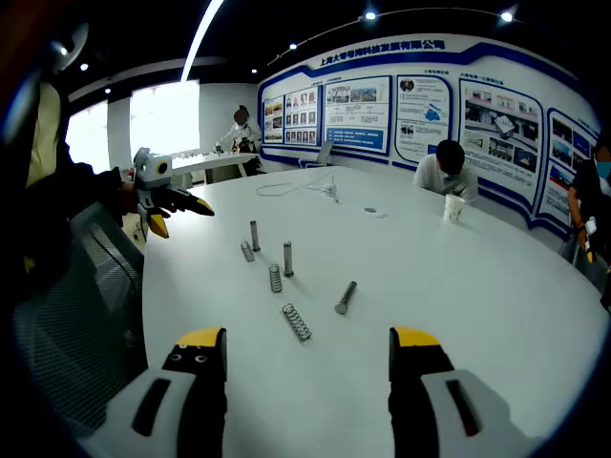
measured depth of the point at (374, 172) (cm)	242
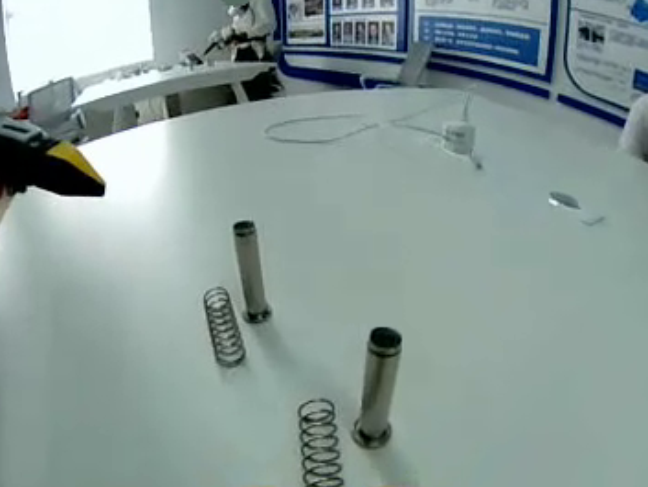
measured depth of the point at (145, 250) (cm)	29
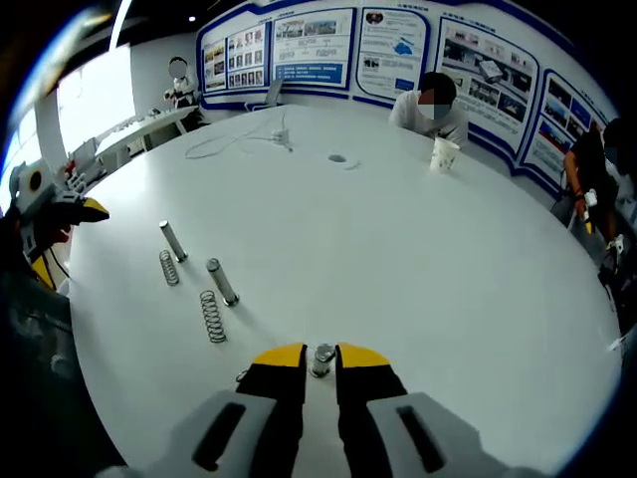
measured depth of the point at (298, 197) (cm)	32
